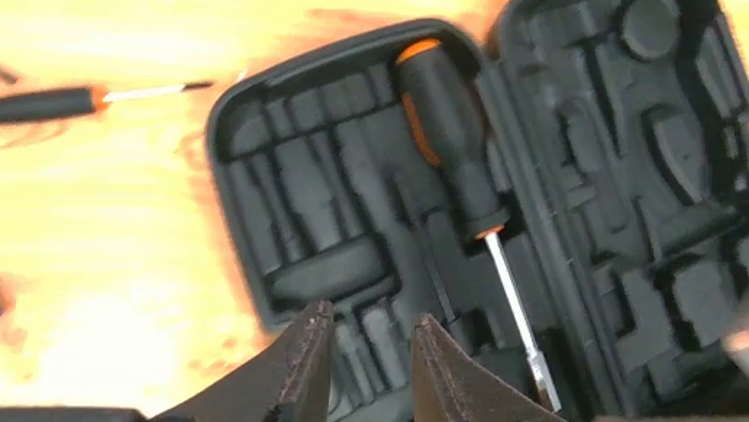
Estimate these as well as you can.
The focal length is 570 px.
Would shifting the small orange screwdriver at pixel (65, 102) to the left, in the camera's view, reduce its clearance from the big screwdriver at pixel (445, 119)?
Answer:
No.
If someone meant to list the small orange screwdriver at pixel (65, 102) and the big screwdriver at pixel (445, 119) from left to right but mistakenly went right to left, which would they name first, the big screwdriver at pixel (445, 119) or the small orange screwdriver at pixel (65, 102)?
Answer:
The big screwdriver.
